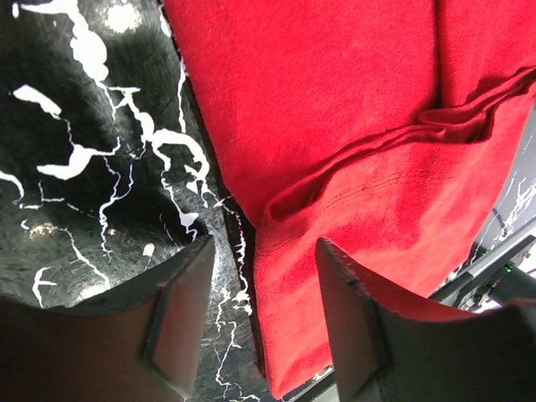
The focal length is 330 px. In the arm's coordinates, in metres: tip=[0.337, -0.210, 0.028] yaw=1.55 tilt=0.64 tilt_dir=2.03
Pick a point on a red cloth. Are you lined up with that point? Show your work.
Red cloth: at (337, 146)
Spot straight below the gripper: (264, 245)
Offset right in the image ~ 0.043 m
Offset up in the image ~ 0.036 m
Image right, in the arm's axes = (cos(yaw), sin(yaw)) = (cos(1.55), sin(1.55)) = (0.021, 1.000)
Image up, in the arm's axes = (-sin(yaw), cos(yaw)) = (-1.000, 0.021)
Move = offset right * image right + offset up * image up = 0.043 * (0.021, 1.000) + 0.036 * (-1.000, 0.021) = (-0.035, 0.044) m
Target = tip + move = (0.337, -0.210) + (-0.035, 0.044) = (0.302, -0.166) m
Distance to move = sqrt((-0.035)**2 + 0.044**2) = 0.056 m
Lined up (within 0.02 m)? 0.056 >= 0.02, so no
